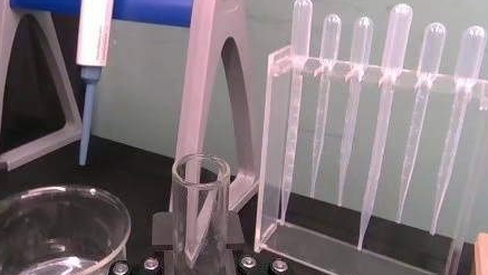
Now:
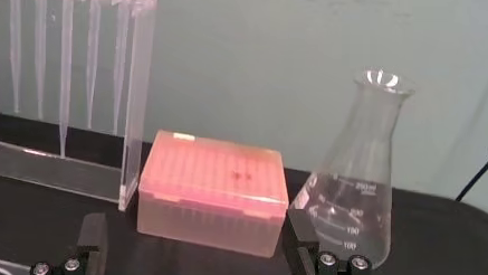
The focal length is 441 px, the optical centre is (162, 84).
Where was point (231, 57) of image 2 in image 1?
out of view
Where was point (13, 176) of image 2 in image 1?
[305, 261]
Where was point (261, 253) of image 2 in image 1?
out of view
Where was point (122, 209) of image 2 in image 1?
out of view
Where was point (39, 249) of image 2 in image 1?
out of view
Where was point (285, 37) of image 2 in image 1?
out of view
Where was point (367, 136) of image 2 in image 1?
out of view
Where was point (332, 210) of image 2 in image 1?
out of view
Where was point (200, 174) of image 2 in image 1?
out of view
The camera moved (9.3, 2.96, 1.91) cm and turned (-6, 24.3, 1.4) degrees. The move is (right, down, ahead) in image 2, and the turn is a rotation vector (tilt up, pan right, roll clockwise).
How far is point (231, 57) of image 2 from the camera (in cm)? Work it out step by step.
Same point in image 1: out of view, so can't triangulate
Depth by eye ≈ 76.2 cm
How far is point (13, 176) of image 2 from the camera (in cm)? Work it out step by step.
Same point in image 1: (305, 261)
Lens distortion: small
Without the rotation = (305, 261) rotated by (6, -24.3, -1.4) degrees = (115, 201)
Shift in x = 115 − 13 = 102 px
Pixels from centre = 115 − 162 = -47 px
Depth = (focal length × move right − pixels from centre × move ahead) ÷ shift = (441 × 9.3 − (-47) × 1.91) ÷ 102 = (4101.3 − (-89.77)) ÷ 102 = 4191.07 ÷ 102 = 41.1 cm
